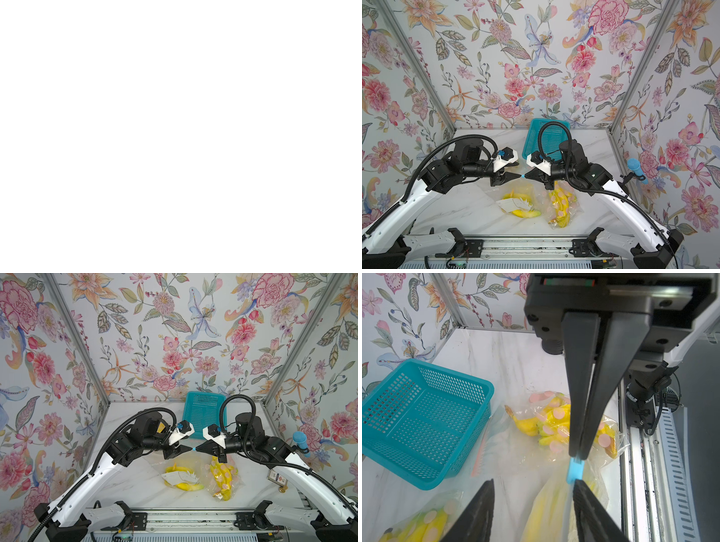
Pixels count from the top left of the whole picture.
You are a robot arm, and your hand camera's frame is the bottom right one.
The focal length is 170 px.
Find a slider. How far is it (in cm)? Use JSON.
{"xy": [574, 470], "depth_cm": 9.9}
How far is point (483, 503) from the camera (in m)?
0.08
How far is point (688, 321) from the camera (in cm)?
9.1
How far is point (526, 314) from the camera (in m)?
0.10
